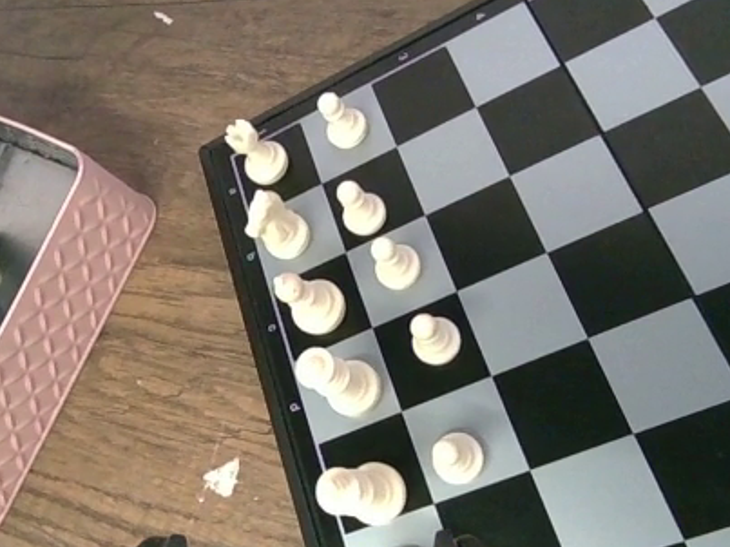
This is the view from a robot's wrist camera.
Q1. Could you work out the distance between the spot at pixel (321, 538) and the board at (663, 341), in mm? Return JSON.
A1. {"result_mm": 124}

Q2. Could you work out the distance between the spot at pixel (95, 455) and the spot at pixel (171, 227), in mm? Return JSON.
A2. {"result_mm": 106}

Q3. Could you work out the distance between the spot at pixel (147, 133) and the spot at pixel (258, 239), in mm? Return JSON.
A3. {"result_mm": 103}

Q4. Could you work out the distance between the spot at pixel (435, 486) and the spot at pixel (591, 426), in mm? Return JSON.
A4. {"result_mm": 51}

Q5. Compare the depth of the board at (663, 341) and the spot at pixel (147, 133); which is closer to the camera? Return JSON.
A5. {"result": "board at (663, 341)"}

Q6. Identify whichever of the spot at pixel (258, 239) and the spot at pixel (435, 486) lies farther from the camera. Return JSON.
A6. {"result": "spot at pixel (258, 239)"}

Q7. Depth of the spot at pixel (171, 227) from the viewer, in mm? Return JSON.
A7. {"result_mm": 315}

